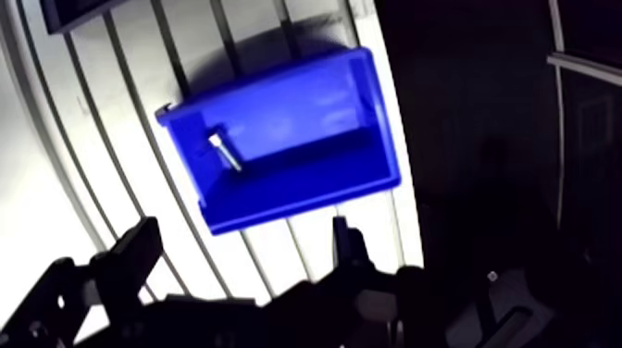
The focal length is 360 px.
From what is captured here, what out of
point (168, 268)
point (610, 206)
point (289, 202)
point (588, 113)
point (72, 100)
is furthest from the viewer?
point (610, 206)

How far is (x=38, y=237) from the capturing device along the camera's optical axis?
0.35 metres

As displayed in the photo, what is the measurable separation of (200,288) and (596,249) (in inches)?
86.90

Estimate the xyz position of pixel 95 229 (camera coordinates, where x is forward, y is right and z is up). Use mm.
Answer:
(353, -243, -52)

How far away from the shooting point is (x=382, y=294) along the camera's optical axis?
11.7 cm

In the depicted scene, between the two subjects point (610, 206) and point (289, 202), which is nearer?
point (289, 202)

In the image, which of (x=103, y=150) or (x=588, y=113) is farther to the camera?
(x=588, y=113)

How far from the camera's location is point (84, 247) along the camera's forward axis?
1.163 ft

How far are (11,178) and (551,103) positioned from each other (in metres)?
1.69

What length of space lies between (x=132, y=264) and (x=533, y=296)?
1109 millimetres

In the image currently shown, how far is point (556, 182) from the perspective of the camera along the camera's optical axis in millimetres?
1379

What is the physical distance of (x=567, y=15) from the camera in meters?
1.03

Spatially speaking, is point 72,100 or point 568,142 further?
point 568,142

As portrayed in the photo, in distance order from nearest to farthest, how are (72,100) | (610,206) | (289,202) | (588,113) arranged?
(289,202), (72,100), (588,113), (610,206)

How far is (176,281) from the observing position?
1.264 ft

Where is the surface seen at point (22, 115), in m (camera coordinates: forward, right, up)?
(0.281, -0.301, 0.072)

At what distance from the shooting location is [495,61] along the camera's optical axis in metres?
1.15

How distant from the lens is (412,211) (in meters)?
0.35

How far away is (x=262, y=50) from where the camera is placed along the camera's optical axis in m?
0.28

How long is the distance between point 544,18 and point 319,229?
1.37 metres

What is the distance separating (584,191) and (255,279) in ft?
5.88

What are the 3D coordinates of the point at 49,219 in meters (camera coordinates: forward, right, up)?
(0.337, -0.304, -0.043)

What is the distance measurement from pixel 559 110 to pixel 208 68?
1529 millimetres
